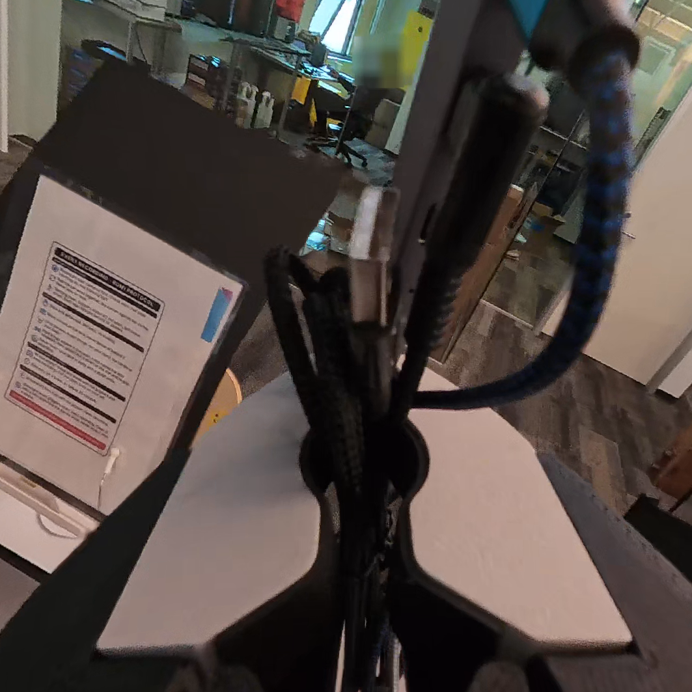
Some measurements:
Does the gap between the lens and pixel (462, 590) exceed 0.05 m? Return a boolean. true
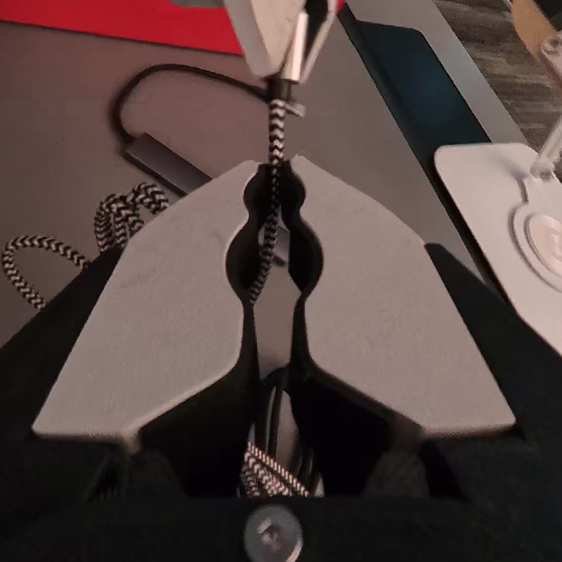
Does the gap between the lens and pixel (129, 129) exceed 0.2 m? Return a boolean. true
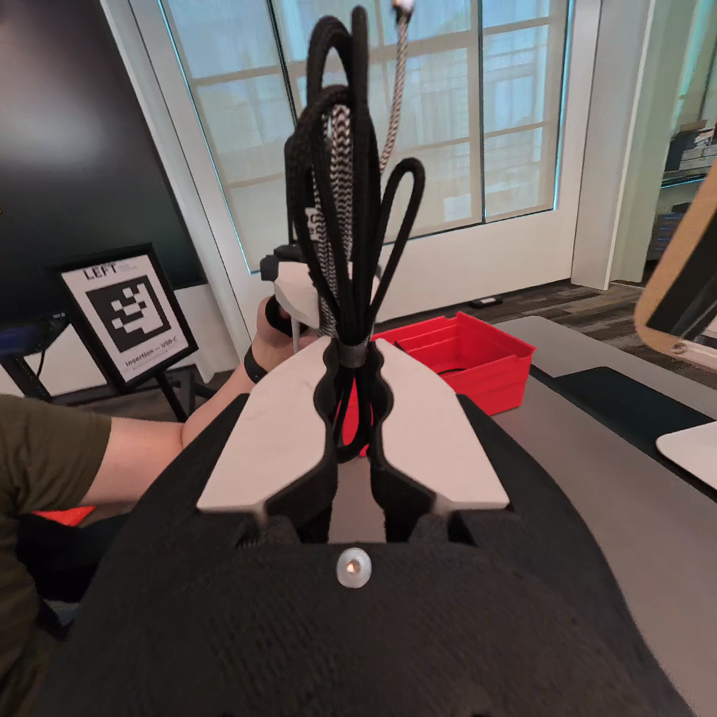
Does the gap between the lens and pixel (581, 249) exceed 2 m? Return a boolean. true
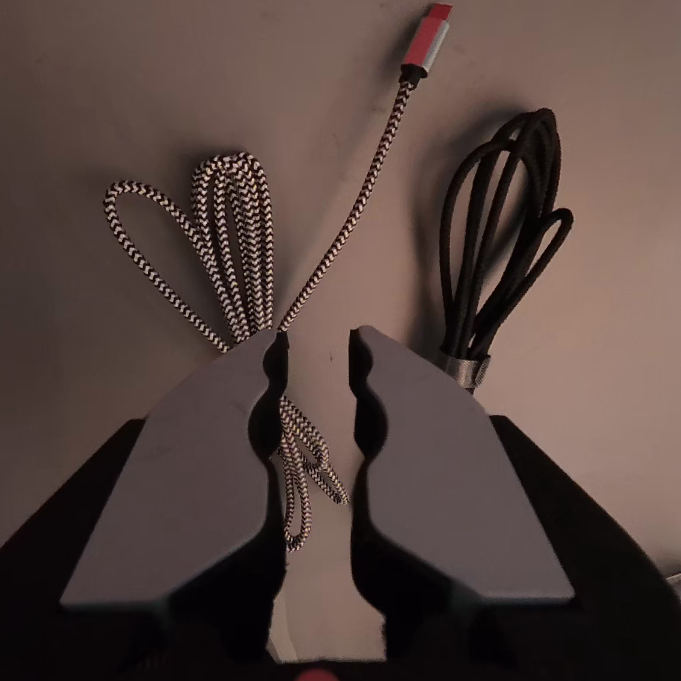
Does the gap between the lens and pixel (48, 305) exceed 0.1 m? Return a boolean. true
